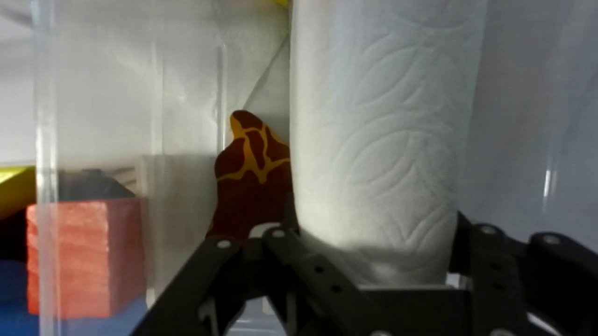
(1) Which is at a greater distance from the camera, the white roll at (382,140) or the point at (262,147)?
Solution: the point at (262,147)
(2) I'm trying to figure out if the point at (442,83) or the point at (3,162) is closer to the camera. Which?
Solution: the point at (442,83)
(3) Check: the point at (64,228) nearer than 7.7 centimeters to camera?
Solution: no
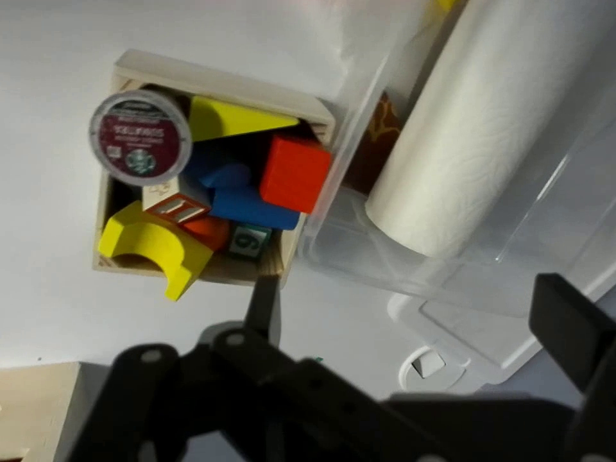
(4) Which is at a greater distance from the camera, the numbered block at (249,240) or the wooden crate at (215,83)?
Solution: the numbered block
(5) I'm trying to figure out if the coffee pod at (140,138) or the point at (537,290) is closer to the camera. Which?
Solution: the point at (537,290)
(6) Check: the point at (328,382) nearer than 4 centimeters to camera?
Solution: no
